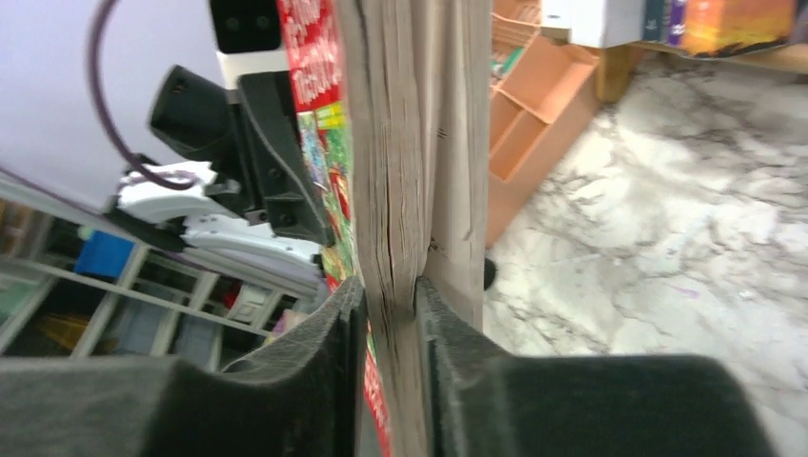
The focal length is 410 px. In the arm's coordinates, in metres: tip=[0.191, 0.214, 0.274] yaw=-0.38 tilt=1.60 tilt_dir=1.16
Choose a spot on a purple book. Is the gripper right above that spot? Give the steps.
Purple book: at (677, 28)
Spot straight below the gripper: (714, 425)
Gap right in the picture ~ 0.123 m (measured parallel to the ground, though from here the point appears left of the landing spot)
Gap up in the picture ~ 0.172 m
Picture right, in the arm's axes = (cos(yaw), sin(yaw)) = (cos(-0.38), sin(-0.38)) = (0.929, -0.371)
Picture up, in the arm's axes = (-sin(yaw), cos(yaw)) = (0.371, 0.929)
Move = gap right * picture right + gap up * picture up = 0.123 * (0.929, -0.371) + 0.172 * (0.371, 0.929) = (0.178, 0.114) m
Target = tip + move = (0.191, 0.214) + (0.178, 0.114) = (0.369, 0.328) m
Distance to move = sqrt(0.178**2 + 0.114**2) = 0.211 m
Lined up (within 0.02 m)? 0.211 >= 0.02, so no
